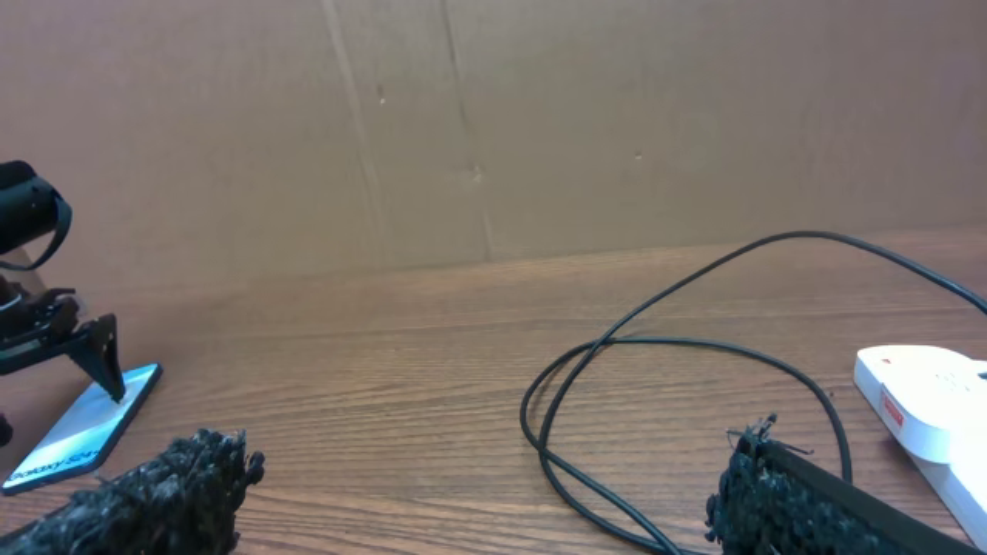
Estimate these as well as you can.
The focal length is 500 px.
left or right of the jaws: the white adapter
A: left
B: right
-> B: right
Report the distance the white adapter lies ahead of the fingertips along the gripper's heading.
A: 15.5 cm
B: 30.2 cm
-> A: 15.5 cm
